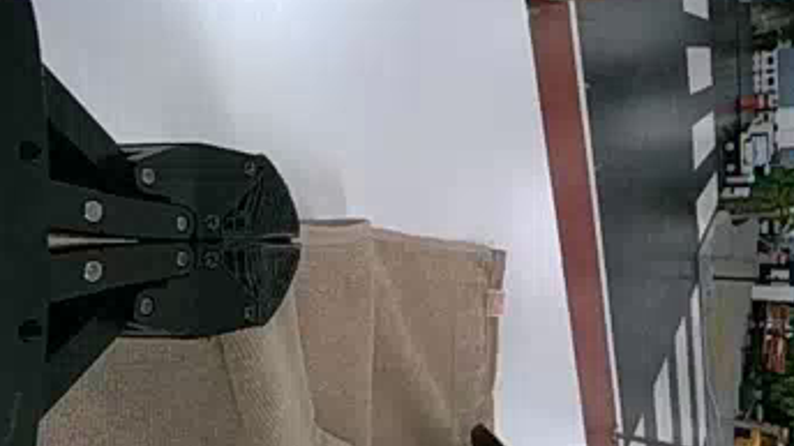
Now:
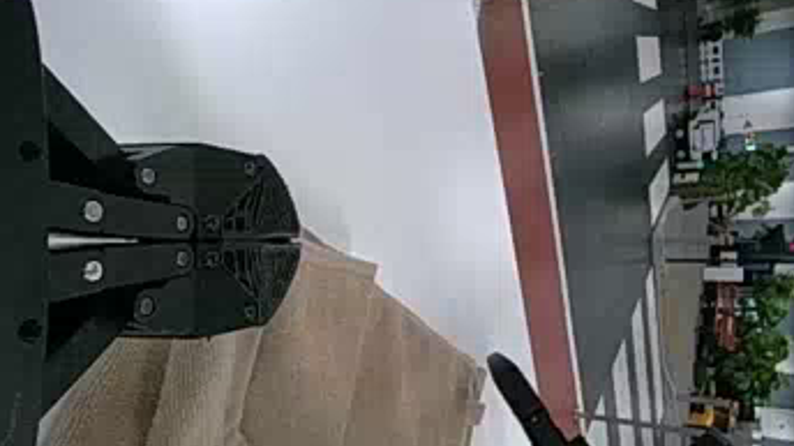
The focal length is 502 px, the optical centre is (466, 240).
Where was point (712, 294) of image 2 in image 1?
[760, 314]
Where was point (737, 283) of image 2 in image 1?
[788, 303]
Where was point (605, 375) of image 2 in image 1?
[646, 394]
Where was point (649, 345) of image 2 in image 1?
[693, 365]
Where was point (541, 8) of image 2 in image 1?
[589, 19]
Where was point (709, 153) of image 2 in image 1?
[762, 167]
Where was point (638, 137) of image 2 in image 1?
[685, 150]
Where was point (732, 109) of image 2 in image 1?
[787, 122]
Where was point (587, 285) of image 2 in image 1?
[629, 301]
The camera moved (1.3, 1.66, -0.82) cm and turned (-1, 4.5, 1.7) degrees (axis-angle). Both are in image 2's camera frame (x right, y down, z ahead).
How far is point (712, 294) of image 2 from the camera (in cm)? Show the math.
In image 1: (760, 314)
Lens distortion: small
Without the rotation = (760, 314) rotated by (1, -4.5, -1.7) degrees = (711, 294)
Parallax in x = 711 - 712 = -1 px, too small to triangulate
Depth ~ 1171.0 cm
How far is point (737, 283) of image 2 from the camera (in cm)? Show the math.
In image 1: (788, 303)
Lens distortion: small
Without the rotation = (788, 303) rotated by (1, -4.5, -1.7) degrees = (736, 283)
Parallax in x = 736 - 737 = -1 px, too small to triangulate
Depth ~ 1183.1 cm
